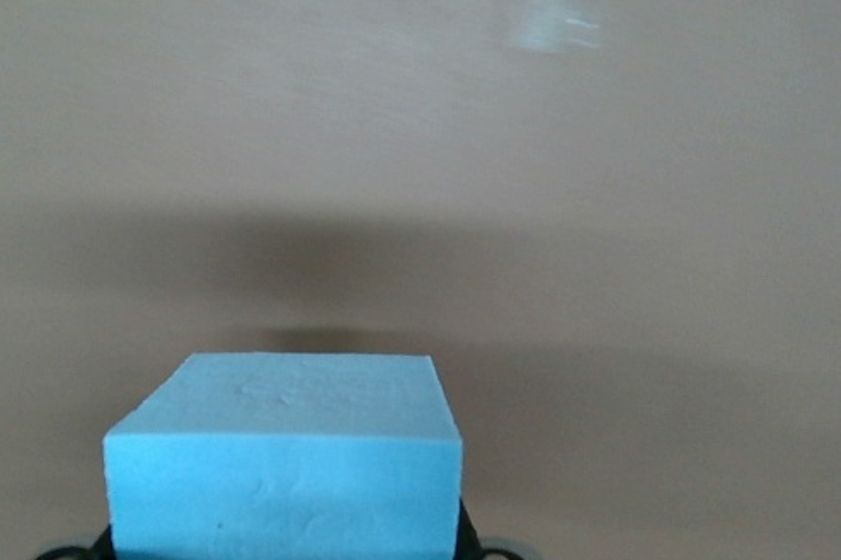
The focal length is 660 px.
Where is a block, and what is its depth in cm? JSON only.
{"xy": [286, 487], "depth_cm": 10.9}
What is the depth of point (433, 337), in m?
0.24
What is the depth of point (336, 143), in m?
0.22
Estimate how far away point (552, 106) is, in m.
0.22
